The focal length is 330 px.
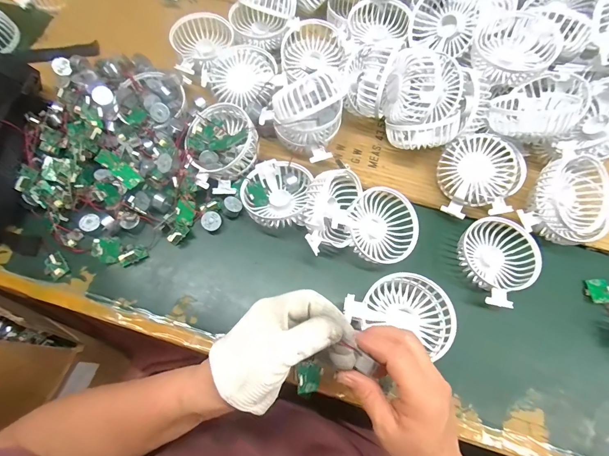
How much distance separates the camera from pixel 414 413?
0.732 ft

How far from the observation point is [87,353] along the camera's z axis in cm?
49.6

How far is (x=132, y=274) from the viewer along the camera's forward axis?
0.38 meters

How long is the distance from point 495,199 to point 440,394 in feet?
0.86

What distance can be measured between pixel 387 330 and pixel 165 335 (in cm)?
24.0

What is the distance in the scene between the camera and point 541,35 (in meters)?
0.40

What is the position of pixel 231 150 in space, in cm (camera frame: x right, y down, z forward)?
(-8.9, -9.5, 40.0)

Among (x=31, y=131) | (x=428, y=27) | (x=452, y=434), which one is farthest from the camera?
(x=428, y=27)

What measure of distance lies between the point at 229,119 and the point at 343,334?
0.32 metres

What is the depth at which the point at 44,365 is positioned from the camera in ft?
1.35

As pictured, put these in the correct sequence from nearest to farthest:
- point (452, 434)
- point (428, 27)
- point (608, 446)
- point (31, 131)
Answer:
point (452, 434) → point (608, 446) → point (31, 131) → point (428, 27)

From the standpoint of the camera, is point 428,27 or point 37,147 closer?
point 37,147

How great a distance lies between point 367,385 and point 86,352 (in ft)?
1.50

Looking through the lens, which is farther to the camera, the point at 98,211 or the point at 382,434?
the point at 98,211

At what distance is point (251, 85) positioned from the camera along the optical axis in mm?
424

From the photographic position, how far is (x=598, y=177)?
39.0 cm

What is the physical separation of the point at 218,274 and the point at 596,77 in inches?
20.63

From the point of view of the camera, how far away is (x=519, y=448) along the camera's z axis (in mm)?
330

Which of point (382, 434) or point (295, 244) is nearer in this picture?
point (382, 434)

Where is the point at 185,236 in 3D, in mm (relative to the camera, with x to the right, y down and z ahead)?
(-144, 10, 396)

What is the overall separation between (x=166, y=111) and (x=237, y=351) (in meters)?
0.31

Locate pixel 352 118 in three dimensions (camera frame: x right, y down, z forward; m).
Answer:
(0.068, -0.157, 0.466)

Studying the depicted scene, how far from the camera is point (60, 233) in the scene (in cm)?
38.5
